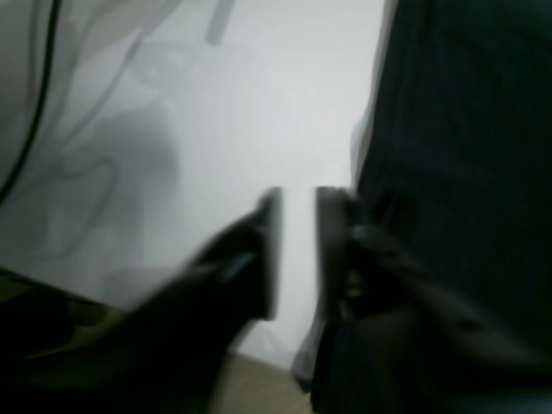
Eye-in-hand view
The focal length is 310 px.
Under 40 cm from the camera, pixel (250, 135)? Answer yes or no.
Answer: yes
Under 14 cm from the camera, pixel (281, 120)? Answer yes or no.
Answer: no
Under 10 cm from the camera, pixel (275, 180)? Answer yes or no.
Answer: no
Under 30 cm from the camera, pixel (211, 92)? Answer yes or no.
Answer: yes
Under 40 cm from the camera, pixel (314, 93)? Answer yes or no.
Answer: yes
Under 50 cm from the camera, pixel (300, 37)? Answer yes or no.
Answer: yes
Pixel (283, 134) is how far from the camera, in centimetres? Digits only.
Answer: 21.7
